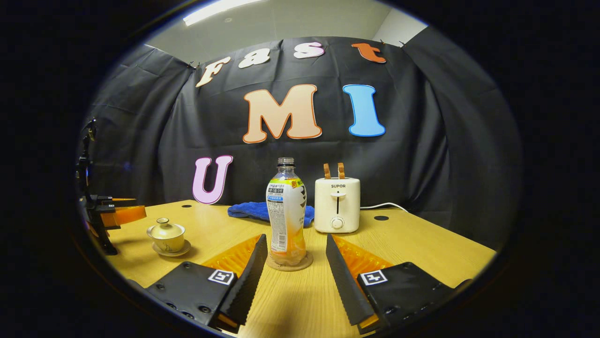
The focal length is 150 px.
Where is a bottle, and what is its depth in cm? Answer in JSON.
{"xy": [286, 189], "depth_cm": 20.7}
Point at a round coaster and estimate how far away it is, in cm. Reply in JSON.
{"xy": [307, 261], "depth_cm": 24.1}
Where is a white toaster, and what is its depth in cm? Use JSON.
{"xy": [336, 191], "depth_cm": 36.5}
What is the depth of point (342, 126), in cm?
60.6
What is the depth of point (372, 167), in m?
0.57
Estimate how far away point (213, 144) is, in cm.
73.8
